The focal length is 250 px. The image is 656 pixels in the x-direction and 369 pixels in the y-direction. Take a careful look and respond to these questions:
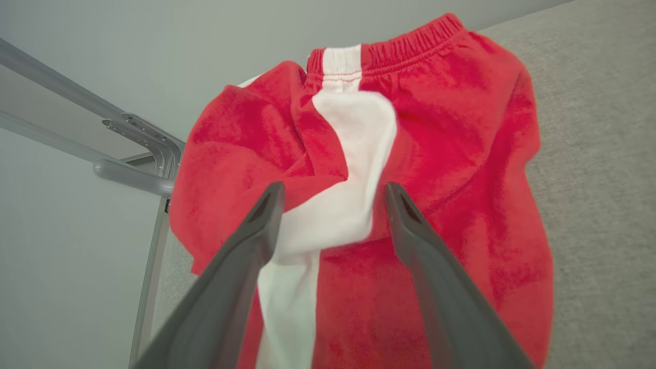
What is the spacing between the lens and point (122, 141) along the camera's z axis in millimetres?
522

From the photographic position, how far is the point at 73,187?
408 mm

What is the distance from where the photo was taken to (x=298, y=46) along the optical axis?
1.212ft

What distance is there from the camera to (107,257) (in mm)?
436

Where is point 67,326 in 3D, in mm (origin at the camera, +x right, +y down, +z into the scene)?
(-411, 238, 366)

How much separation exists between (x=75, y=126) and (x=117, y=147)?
3.26 inches

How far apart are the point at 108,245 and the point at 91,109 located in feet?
0.830

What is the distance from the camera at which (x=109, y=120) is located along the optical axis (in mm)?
475

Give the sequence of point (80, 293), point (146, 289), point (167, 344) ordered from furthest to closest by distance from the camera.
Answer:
1. point (146, 289)
2. point (80, 293)
3. point (167, 344)

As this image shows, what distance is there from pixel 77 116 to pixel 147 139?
0.126 m

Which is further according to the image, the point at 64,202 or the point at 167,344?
the point at 64,202

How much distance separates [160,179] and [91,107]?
0.184 m

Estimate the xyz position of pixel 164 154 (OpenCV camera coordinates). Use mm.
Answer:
(-384, -52, 583)

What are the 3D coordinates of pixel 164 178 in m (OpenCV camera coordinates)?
(-0.379, 0.003, 0.572)

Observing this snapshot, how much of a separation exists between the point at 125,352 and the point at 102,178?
32.3cm

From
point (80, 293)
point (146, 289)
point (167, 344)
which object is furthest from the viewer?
point (146, 289)

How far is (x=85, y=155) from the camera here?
1.423 ft

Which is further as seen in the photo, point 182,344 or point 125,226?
point 125,226

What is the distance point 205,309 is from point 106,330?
1.825 ft

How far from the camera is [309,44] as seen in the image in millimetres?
365

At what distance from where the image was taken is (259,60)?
15.39 inches

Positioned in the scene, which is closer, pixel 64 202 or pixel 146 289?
pixel 64 202

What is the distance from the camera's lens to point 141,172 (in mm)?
520
